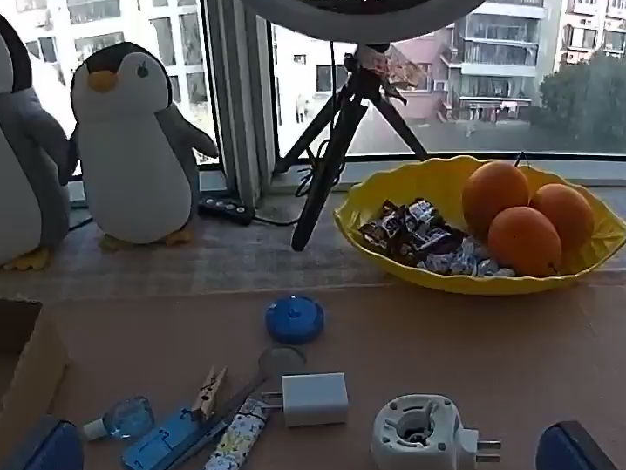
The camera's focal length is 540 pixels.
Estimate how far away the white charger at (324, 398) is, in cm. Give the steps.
Physical span ≈ 4.8 cm
Edges: (282, 402), (348, 397)
Apparent span = √((348 − 282)² + (402 − 397)²) = 66 px
Depth = focal length × physical span ÷ apparent span = 540 × 4.8 ÷ 66 = 39.3 cm
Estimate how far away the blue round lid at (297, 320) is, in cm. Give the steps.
Physical span ≈ 5.2 cm
Edges: (264, 320), (325, 320)
Apparent span = 325 − 264 = 61 px
Depth = focal length × physical span ÷ apparent span = 540 × 5.2 ÷ 61 = 46.0 cm
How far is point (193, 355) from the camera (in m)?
0.44
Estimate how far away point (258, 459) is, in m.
0.36
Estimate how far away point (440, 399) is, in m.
0.34
